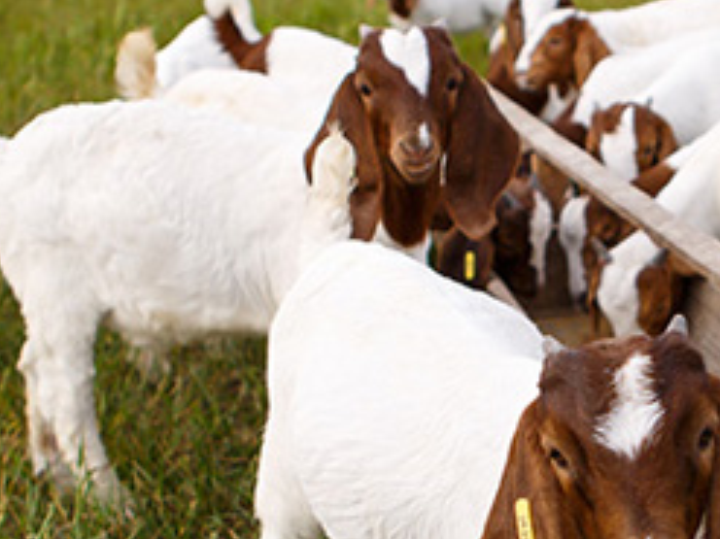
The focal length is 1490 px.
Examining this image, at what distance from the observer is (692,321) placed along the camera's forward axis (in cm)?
397

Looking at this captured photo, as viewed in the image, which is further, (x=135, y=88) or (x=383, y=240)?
(x=135, y=88)

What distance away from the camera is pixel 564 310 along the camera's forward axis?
5.13 m

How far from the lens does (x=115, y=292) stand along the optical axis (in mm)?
4185

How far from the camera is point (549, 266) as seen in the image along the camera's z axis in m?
5.16

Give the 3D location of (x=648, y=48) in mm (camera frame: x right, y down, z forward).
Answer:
(1314, -1005, 6874)

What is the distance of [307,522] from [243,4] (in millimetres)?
4054

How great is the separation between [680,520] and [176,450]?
2686mm

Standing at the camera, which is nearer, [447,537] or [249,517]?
[447,537]

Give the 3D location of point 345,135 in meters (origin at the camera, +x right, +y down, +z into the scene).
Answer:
(-0.04, -0.34, 3.79)

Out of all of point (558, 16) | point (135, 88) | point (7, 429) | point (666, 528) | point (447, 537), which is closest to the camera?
point (666, 528)

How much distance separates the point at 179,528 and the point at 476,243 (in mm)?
1231

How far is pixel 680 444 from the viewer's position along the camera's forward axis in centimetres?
205

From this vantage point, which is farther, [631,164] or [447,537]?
[631,164]

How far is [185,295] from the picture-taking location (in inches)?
163

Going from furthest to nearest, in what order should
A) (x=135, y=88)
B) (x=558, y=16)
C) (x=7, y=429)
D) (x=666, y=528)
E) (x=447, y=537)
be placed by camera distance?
1. (x=558, y=16)
2. (x=135, y=88)
3. (x=7, y=429)
4. (x=447, y=537)
5. (x=666, y=528)

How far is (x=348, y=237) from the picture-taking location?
3.58 metres

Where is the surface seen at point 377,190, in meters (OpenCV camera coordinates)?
(0.04, -0.20, 3.78)

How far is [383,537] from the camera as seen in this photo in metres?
2.78

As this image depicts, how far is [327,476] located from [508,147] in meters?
1.41

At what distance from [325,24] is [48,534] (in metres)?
6.27

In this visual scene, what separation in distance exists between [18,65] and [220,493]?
4.54 m

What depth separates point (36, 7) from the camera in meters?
9.67
